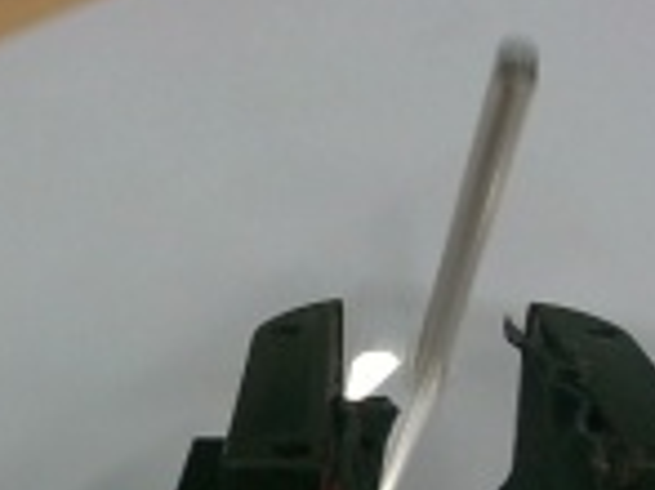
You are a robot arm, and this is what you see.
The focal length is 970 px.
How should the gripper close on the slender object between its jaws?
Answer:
Slowly and gently
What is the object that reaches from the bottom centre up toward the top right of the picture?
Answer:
A thin, silvery rod
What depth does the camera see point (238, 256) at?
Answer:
7.8 in
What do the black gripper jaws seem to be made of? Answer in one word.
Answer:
Plastic
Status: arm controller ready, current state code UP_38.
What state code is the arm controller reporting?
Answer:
UP_38
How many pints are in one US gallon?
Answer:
8 pints
